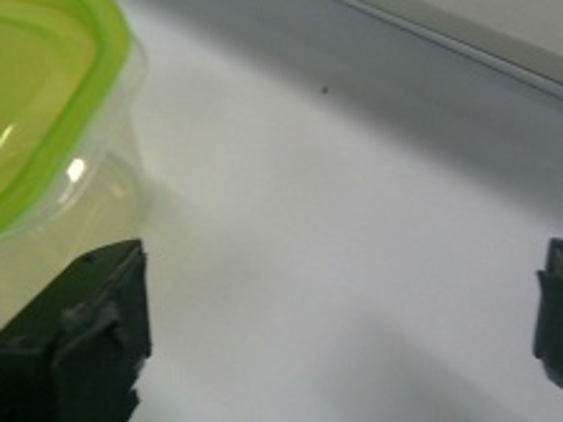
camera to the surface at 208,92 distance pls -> roughly 21 centimeters
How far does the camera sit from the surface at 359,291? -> roughly 15 centimeters
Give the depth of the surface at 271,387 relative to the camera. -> roughly 14 centimeters
